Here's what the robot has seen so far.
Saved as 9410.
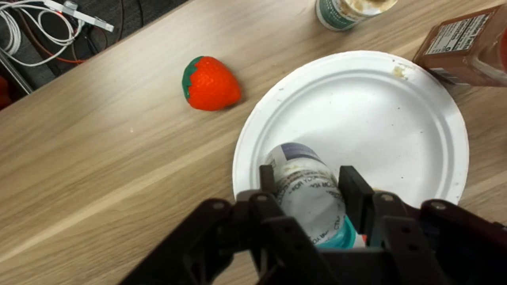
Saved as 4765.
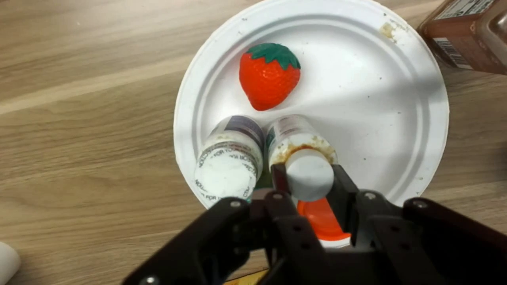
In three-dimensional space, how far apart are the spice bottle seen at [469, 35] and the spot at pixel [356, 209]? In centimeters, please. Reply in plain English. A string stretched from the spice bottle seen at [469, 35] to the spot at pixel [356, 209] would measure 12.2 centimetres.
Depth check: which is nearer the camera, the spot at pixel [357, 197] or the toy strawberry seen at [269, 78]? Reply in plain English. Looking at the spot at pixel [357, 197] and the toy strawberry seen at [269, 78], what sits nearer the lens is the spot at pixel [357, 197].
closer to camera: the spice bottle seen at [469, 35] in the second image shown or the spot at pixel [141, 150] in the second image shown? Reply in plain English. The nearer to the camera, of the spice bottle seen at [469, 35] in the second image shown and the spot at pixel [141, 150] in the second image shown, is the spice bottle seen at [469, 35] in the second image shown.
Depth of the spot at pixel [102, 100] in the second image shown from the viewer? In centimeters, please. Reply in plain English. The spot at pixel [102, 100] in the second image shown is at a depth of 26.1 centimetres.
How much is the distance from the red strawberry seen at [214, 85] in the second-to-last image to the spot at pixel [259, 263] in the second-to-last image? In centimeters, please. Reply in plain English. The straight-line distance between the red strawberry seen at [214, 85] in the second-to-last image and the spot at pixel [259, 263] in the second-to-last image is 15.4 centimetres.
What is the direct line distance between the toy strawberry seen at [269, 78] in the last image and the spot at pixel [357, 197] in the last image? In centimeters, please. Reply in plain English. The distance from the toy strawberry seen at [269, 78] in the last image to the spot at pixel [357, 197] in the last image is 10.4 centimetres.
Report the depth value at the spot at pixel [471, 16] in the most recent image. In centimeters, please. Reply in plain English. Looking through the camera, the spot at pixel [471, 16] in the most recent image is about 15.9 centimetres away.
